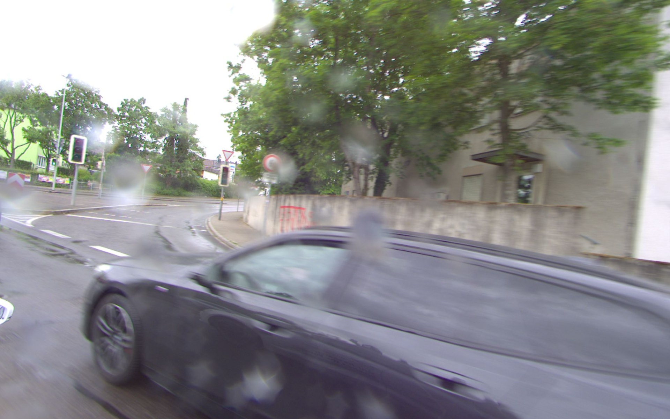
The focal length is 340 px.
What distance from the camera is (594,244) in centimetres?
1017

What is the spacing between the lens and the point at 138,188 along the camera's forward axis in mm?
52268

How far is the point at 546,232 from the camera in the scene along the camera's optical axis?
22.6 feet

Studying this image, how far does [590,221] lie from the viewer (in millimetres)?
10351

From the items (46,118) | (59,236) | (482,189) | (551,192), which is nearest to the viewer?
(59,236)

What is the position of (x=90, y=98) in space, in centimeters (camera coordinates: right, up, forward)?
(-3262, 1531, 4573)

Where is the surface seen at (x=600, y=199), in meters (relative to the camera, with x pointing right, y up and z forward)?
(7.79, 0.54, 10.17)

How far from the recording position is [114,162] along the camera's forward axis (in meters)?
49.2

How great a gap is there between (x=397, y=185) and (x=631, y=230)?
13.8 meters

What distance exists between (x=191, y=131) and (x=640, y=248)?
2261 inches

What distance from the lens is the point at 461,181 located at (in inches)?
641

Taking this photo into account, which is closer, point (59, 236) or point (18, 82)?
point (59, 236)

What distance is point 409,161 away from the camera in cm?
2123

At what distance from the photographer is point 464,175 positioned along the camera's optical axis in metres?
16.1

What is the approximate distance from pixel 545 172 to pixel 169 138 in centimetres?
6037

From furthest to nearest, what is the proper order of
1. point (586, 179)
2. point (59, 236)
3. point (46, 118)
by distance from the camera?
point (46, 118) → point (586, 179) → point (59, 236)

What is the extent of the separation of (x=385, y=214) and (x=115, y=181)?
55870mm

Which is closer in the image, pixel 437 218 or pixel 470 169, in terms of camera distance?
pixel 437 218

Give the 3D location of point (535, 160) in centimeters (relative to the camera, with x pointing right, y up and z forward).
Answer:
(708, 199, 1224)

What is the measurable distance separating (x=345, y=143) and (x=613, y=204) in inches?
348

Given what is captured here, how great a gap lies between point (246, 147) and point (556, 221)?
2113 centimetres

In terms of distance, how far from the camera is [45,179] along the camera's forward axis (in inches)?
1574

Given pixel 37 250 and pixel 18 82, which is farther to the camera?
pixel 18 82
